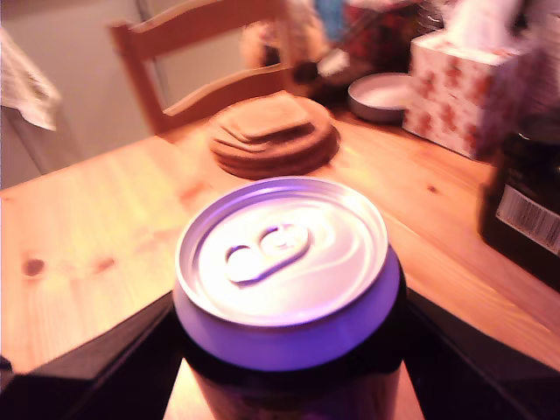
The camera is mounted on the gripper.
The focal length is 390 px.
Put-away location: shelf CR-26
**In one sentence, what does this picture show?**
A drink can stands close to the camera on a wooden table, with a patterned tissue box, round wooden boards, a dark container with a barcode and a wooden chair behind it.

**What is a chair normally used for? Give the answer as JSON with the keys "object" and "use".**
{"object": "chair", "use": "sitting on"}

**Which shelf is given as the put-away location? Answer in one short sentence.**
The put-away location is shelf CR-26.

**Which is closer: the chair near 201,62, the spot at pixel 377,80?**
Measured from the camera, the closer of the chair near 201,62 and the spot at pixel 377,80 is the spot at pixel 377,80.

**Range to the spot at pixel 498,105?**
The spot at pixel 498,105 sits 468mm from the camera.

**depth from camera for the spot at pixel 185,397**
The camera sees the spot at pixel 185,397 at a depth of 304mm.

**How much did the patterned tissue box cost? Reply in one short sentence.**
The photo can't tell me its price.

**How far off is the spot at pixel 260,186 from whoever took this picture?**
In this image, the depth of the spot at pixel 260,186 is roughly 117mm.

